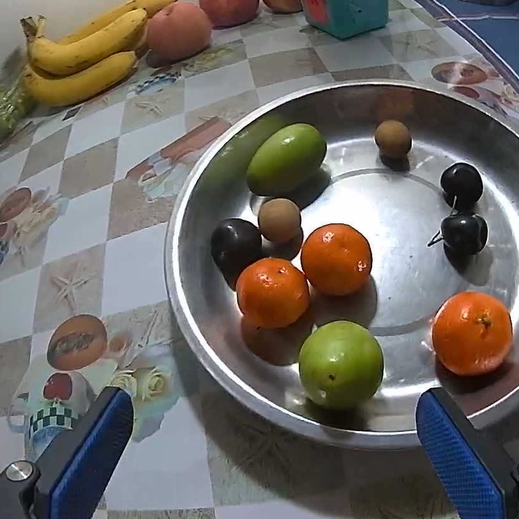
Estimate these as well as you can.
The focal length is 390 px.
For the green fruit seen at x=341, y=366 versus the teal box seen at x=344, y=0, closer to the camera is the green fruit.
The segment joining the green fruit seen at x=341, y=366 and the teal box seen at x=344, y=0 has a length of 33.7cm.
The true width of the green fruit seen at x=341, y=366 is 3.5cm.
